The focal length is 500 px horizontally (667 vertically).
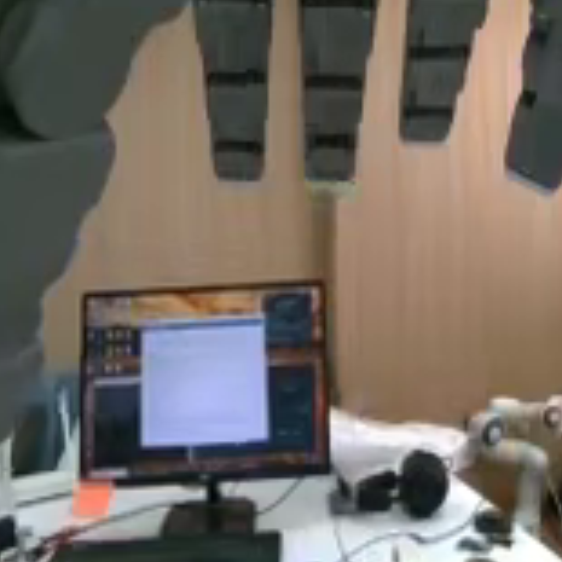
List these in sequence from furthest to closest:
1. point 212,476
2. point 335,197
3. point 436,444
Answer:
1. point 335,197
2. point 436,444
3. point 212,476

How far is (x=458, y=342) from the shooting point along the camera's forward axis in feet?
8.741

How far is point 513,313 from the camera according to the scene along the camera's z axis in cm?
276.3

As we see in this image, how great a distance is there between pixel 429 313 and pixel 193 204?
1.330 meters

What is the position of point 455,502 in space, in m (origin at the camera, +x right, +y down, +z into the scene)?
(0.394, 0.377, 1.091)

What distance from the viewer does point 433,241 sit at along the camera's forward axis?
264.1 cm

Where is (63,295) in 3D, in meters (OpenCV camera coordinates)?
(-1.097, 0.057, 2.574)

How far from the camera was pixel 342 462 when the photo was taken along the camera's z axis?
3.695 feet

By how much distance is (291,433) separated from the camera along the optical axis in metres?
1.059

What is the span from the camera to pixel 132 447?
3.492 ft

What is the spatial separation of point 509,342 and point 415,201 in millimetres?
837

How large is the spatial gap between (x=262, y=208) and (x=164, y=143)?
572 millimetres

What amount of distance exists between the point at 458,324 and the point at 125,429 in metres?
2.064

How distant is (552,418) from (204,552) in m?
2.215

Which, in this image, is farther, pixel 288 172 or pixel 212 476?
pixel 288 172

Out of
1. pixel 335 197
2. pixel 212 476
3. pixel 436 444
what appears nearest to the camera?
pixel 212 476

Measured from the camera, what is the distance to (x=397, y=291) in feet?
8.516

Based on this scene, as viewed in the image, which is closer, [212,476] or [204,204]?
[212,476]

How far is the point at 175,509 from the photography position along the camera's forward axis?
1.116 metres

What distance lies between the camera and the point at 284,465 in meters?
1.051

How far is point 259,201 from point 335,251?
0.466 metres

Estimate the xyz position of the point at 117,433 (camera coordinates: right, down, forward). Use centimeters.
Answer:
(-34.5, 24.4, 106.9)

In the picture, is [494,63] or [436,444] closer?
[436,444]
